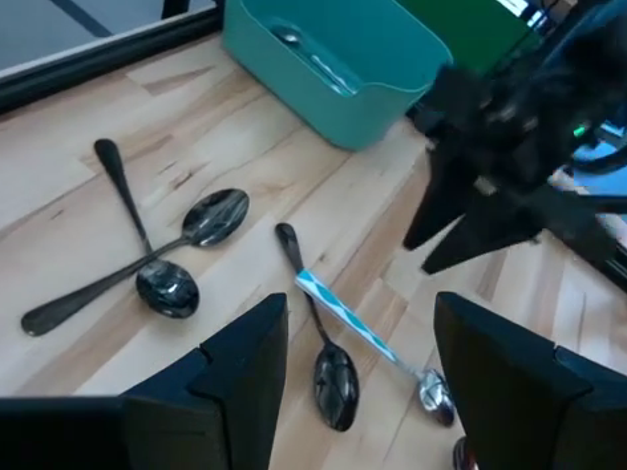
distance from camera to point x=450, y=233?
About 295 millimetres.
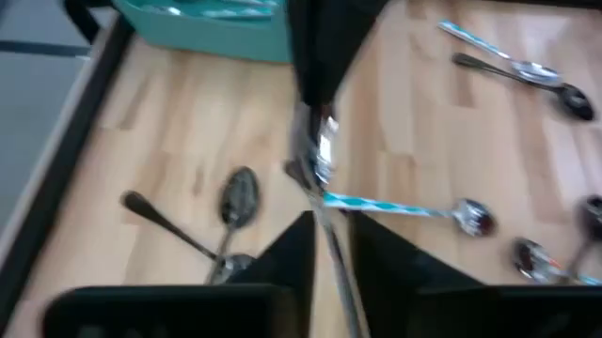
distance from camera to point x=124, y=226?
About 331 millimetres.
